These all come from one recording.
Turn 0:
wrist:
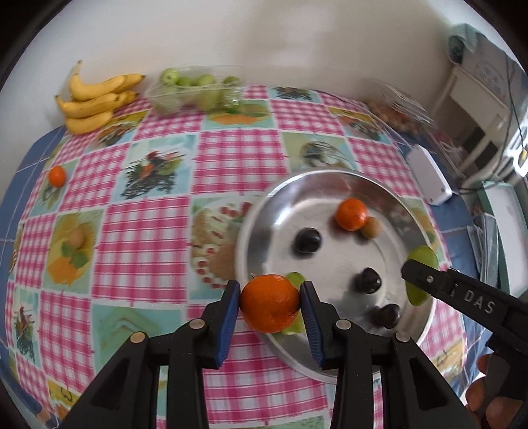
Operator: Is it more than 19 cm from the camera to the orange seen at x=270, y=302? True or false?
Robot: False.
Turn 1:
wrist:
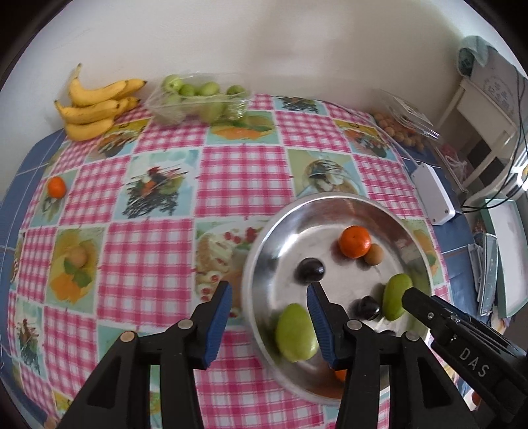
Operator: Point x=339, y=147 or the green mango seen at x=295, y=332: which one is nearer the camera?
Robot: green mango seen at x=295, y=332
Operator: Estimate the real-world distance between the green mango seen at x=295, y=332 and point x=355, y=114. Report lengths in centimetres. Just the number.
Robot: 46.3
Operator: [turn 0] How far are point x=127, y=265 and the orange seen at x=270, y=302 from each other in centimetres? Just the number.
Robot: 16.8
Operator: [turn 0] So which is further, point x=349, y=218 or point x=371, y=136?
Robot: point x=371, y=136
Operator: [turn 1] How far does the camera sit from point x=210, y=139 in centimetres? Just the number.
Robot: 28.6
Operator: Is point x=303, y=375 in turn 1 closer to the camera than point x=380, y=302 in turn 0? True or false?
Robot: True.
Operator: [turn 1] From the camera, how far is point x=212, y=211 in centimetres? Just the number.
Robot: 23.3
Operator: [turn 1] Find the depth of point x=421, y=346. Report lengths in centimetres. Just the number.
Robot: 5.4
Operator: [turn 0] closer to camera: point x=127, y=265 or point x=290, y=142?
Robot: point x=127, y=265
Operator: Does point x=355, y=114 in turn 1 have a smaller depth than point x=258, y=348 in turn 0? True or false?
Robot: False.
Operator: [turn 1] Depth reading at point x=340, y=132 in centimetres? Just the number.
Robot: 33.9
